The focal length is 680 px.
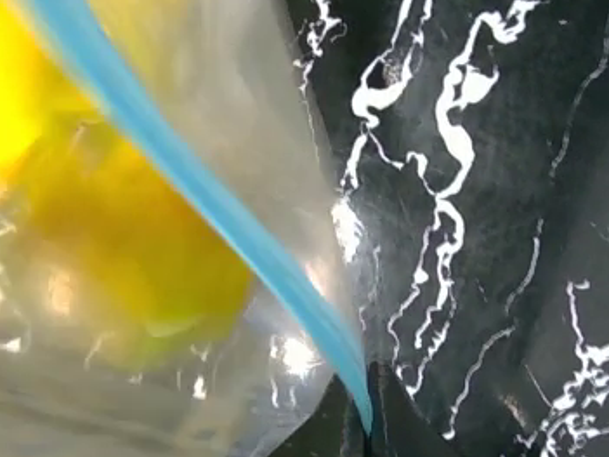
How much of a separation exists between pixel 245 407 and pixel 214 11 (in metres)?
0.206

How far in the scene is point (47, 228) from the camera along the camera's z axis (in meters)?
0.365

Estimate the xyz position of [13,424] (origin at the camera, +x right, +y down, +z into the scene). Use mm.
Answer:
(-164, 111, 391)

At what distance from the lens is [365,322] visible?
35.8 centimetres

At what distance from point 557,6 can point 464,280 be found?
13.8 centimetres

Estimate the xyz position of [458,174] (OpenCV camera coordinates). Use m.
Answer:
(0.076, -0.026, 0.333)

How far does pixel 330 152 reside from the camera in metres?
0.335

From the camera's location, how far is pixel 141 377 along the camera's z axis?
1.243 feet

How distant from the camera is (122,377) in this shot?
0.380m

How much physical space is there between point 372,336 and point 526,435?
0.109 metres

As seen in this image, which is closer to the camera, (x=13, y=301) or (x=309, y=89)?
(x=309, y=89)

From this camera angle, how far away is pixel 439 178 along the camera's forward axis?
335 mm

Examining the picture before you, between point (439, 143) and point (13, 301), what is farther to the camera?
point (13, 301)

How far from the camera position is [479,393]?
14.37 inches

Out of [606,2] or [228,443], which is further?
[228,443]

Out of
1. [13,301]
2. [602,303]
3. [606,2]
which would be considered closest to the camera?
[606,2]

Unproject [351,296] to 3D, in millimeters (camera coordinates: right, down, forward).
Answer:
(25, 36, 354)

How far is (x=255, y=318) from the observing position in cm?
36.7

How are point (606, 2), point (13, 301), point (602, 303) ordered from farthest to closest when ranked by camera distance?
point (13, 301) > point (602, 303) > point (606, 2)

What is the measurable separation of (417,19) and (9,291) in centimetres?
25.0

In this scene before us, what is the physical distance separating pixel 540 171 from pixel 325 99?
11.1 cm

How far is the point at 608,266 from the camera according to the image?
34.1 cm
